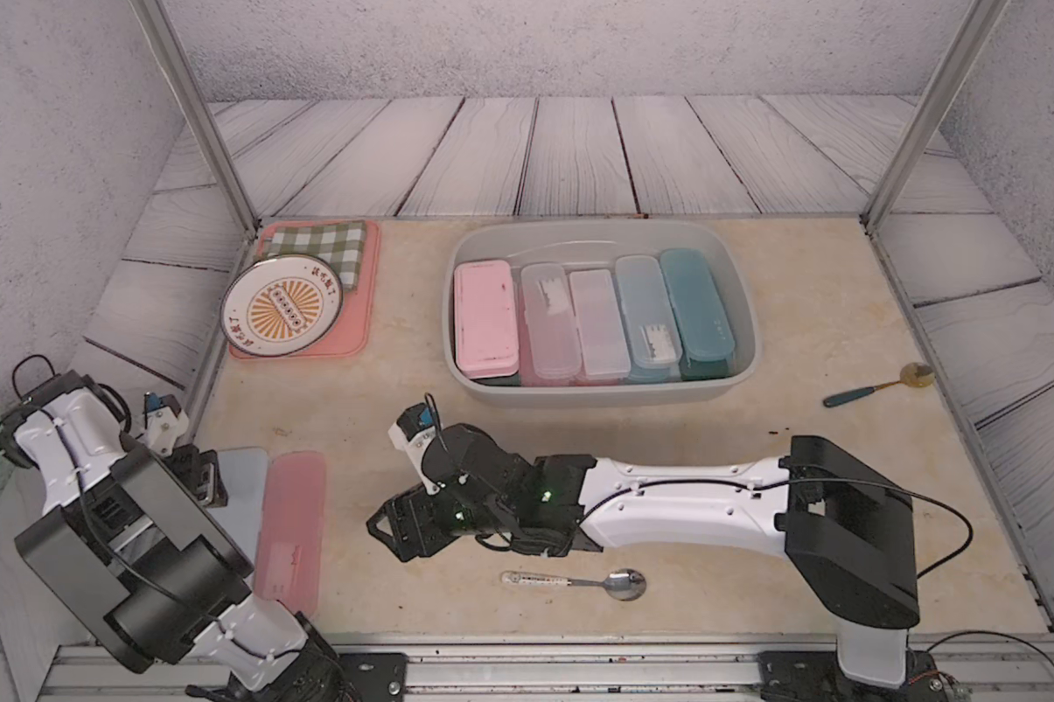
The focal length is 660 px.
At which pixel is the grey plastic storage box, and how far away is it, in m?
(581, 246), 1.140 m
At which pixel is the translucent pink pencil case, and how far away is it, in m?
(605, 355), 0.993 m
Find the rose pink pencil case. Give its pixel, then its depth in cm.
(290, 545), 83.6 cm
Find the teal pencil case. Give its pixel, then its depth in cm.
(704, 342), 101.1 cm
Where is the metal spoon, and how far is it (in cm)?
(622, 582), 80.6 cm
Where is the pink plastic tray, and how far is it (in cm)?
(352, 334), 106.5 cm
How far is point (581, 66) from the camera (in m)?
1.039
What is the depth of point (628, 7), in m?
0.964
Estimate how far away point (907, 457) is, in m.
0.934
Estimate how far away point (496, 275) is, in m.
1.039
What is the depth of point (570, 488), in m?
0.587
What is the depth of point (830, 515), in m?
0.514
